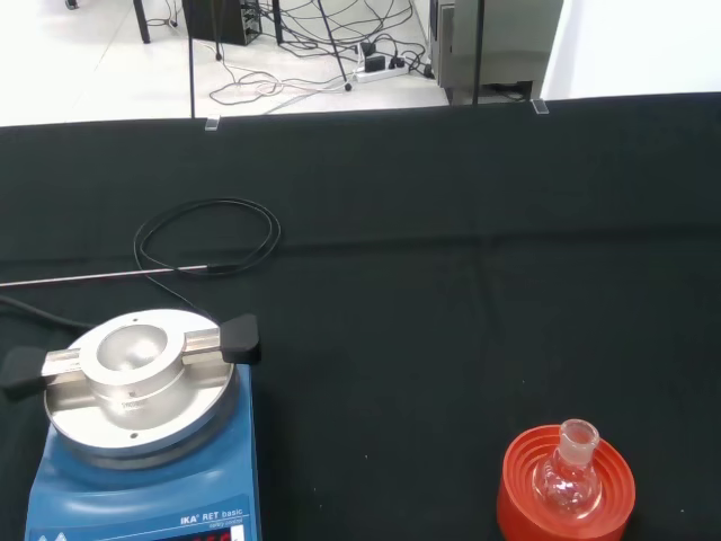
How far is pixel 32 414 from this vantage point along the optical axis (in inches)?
24.47

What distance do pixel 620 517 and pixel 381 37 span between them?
2.747m

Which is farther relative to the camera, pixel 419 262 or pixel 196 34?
pixel 196 34

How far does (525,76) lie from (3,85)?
77.43 inches

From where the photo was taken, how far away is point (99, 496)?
49.6 cm

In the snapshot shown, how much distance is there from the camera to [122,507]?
0.489m

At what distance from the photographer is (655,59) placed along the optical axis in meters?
1.566

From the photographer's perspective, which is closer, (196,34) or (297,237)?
(297,237)

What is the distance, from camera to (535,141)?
0.975 metres

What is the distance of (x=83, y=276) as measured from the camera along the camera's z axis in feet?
2.508

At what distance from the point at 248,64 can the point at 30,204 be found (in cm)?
206.6

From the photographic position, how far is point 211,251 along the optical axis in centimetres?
79.7

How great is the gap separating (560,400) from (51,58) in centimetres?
285.3

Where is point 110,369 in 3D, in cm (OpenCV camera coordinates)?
(-18.8, 7.3, 51.6)

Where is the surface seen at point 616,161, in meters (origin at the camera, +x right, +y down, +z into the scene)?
(0.340, -0.148, 0.931)

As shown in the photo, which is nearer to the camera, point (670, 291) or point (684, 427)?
point (684, 427)

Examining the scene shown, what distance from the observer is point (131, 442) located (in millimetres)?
499
